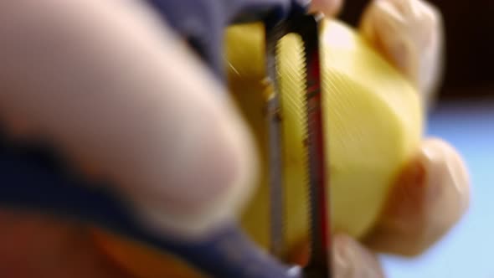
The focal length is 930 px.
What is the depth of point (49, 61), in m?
0.16
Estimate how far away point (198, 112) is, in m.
0.17
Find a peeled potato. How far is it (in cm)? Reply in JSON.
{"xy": [349, 126], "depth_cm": 24.8}
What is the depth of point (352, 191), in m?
0.25
